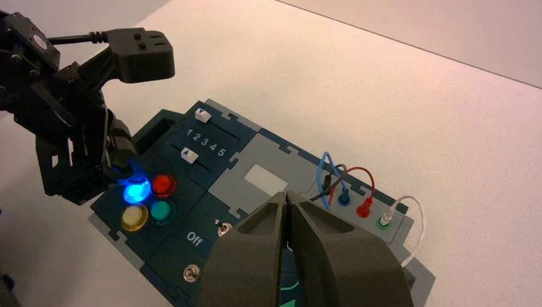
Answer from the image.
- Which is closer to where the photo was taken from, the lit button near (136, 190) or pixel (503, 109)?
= lit button near (136, 190)
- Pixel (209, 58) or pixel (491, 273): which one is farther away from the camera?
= pixel (209, 58)
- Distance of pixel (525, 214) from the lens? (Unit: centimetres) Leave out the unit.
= 30.1
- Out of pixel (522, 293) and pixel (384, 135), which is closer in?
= pixel (522, 293)
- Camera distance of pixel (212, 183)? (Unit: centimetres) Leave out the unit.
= 33.7
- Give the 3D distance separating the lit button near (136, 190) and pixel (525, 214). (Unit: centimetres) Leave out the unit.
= 43.6
